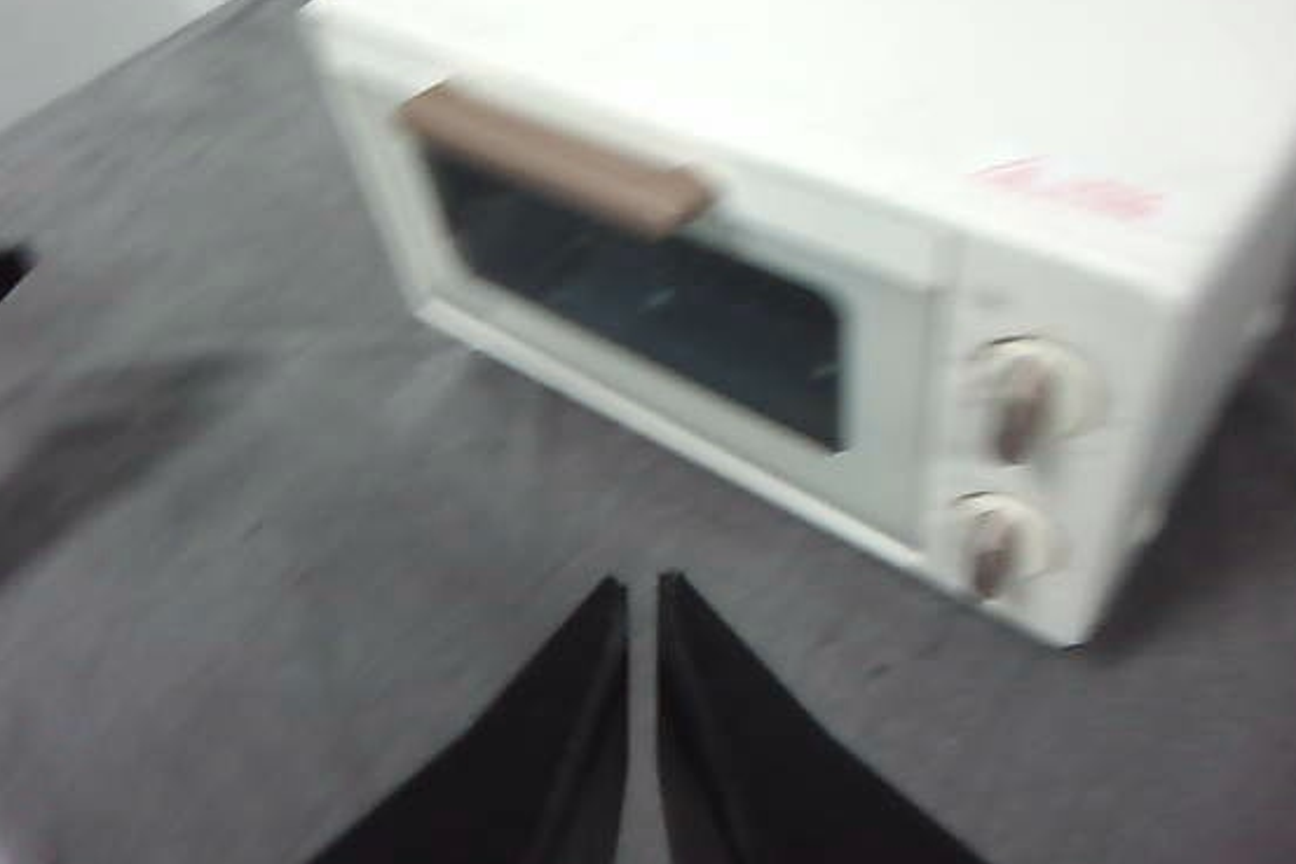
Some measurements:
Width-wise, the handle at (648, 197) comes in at 2.5 cm.
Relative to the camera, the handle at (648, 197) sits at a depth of 34.5 cm.
